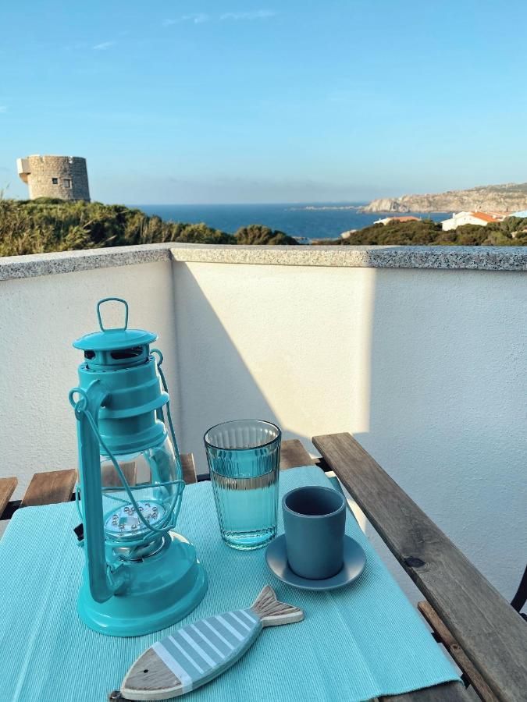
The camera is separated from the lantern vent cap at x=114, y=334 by 52 cm.
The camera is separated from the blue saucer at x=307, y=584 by 56 cm.
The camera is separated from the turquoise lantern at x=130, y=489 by 56 cm.
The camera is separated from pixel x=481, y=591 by 57 cm.
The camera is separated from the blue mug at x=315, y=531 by 55 cm.
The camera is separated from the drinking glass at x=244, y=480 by 61 cm.
